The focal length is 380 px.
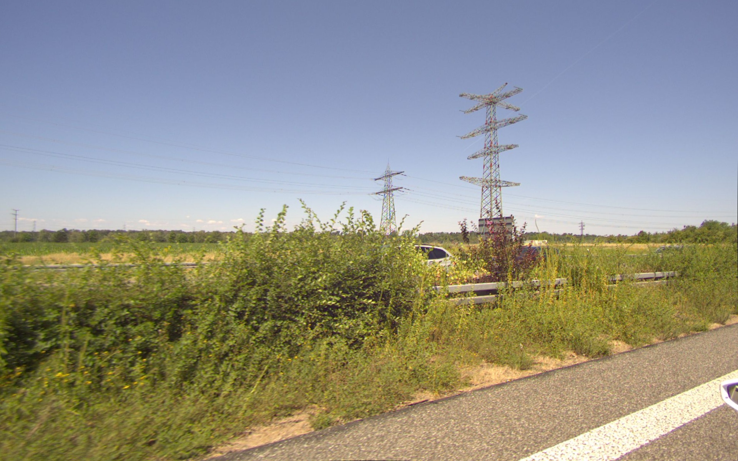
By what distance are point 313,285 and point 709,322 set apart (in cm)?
736

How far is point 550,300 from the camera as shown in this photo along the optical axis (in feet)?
19.6

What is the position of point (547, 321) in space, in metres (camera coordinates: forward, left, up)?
(5.22, -2.43, -1.17)

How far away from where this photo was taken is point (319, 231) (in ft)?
15.9

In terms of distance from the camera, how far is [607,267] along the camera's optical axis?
8.00 m

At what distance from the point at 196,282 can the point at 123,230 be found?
1252 millimetres

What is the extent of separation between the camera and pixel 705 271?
29.4 feet

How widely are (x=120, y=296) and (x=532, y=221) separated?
6.05 meters

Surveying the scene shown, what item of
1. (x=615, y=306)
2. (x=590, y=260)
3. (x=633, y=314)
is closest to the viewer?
(x=633, y=314)

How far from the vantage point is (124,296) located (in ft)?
11.5

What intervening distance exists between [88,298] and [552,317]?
5405 mm

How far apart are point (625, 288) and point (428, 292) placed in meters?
4.19

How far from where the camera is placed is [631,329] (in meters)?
5.55

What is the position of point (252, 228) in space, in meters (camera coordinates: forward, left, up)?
(4.17, 1.31, 0.05)

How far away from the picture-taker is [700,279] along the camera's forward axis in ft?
29.6

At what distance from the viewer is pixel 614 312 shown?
5.94 m

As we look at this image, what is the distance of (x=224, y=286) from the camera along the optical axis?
12.6 ft

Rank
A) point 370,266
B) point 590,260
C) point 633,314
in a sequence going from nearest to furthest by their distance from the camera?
point 370,266, point 633,314, point 590,260

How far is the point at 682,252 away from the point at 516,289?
6.31 meters

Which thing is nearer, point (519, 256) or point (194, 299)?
point (194, 299)

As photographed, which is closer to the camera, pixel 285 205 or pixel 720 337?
pixel 285 205

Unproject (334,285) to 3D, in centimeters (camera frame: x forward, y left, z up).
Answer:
(442, 44, -58)

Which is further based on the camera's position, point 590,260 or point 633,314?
point 590,260
